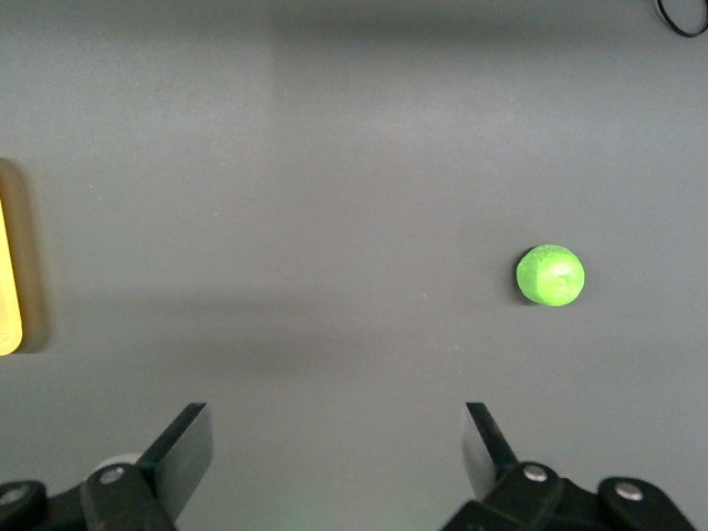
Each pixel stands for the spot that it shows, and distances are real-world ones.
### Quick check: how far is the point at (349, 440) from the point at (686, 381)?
About 48.2 cm

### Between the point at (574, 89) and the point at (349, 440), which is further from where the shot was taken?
The point at (349, 440)

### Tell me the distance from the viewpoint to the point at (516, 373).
About 59.2 cm

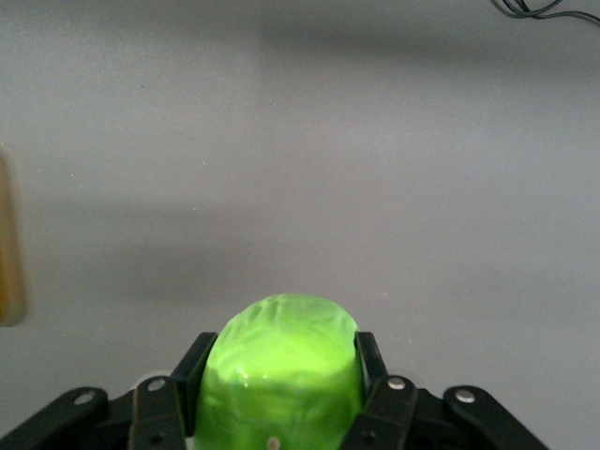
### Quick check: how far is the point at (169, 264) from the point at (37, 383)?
About 28.6 cm

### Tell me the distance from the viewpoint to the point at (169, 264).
About 50.2 cm

